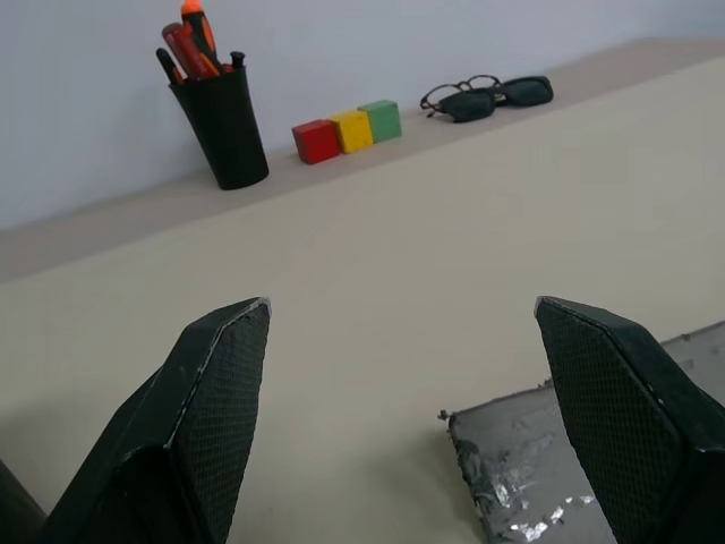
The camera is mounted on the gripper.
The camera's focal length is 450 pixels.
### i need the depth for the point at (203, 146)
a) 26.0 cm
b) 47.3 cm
b) 47.3 cm

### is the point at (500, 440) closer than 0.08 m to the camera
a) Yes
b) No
b) No

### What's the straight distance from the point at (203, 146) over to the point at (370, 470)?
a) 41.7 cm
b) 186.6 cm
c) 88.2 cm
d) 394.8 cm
a) 41.7 cm

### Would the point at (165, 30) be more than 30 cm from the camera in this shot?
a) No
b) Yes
b) Yes

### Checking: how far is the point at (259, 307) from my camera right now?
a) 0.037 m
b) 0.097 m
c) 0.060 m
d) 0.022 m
b) 0.097 m

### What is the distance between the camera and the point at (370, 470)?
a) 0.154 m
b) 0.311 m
a) 0.154 m

